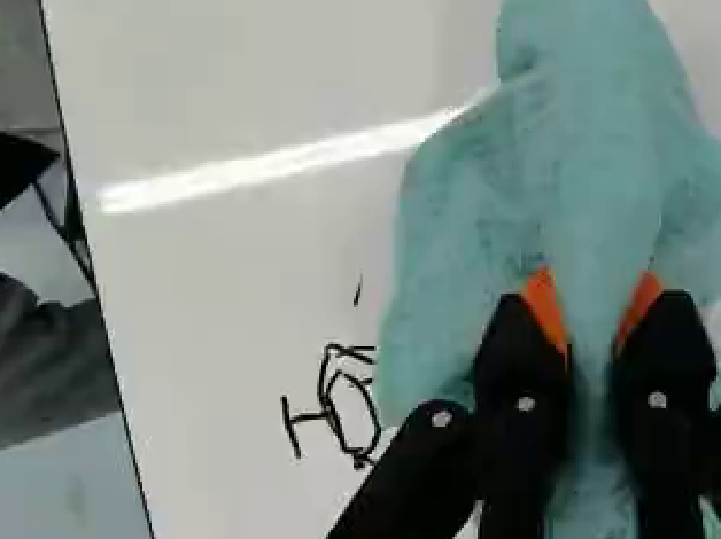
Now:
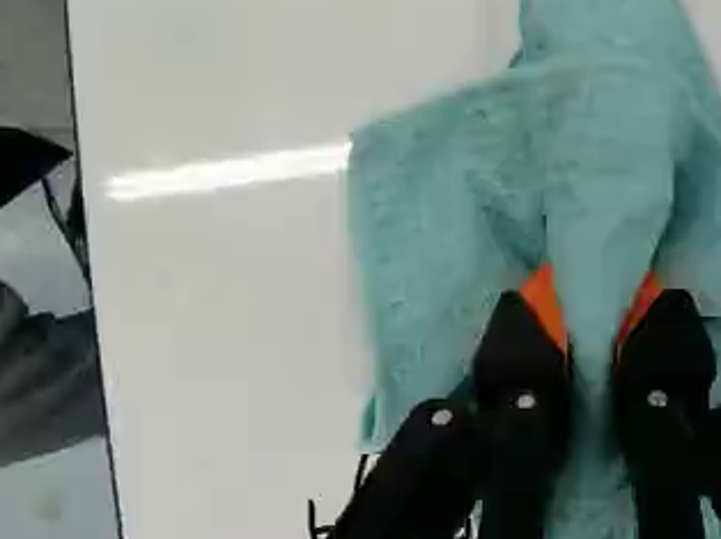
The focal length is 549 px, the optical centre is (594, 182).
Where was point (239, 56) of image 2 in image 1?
[192, 41]
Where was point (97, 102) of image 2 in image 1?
[76, 89]
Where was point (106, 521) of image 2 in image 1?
[131, 503]
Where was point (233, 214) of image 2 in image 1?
[199, 174]
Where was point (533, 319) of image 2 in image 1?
moved
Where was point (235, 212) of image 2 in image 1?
[200, 172]
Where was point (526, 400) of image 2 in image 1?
moved
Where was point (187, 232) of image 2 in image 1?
[162, 192]
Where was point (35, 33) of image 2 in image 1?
[15, 41]
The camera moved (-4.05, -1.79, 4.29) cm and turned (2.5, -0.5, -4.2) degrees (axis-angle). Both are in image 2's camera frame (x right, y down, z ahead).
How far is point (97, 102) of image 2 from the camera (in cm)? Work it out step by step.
In image 1: (76, 89)
Lens distortion: too large to triangulate
Depth ≈ 20.8 cm
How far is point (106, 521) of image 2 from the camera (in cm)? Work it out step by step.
In image 1: (131, 503)
Lens distortion: too large to triangulate
Depth ≈ 91.5 cm
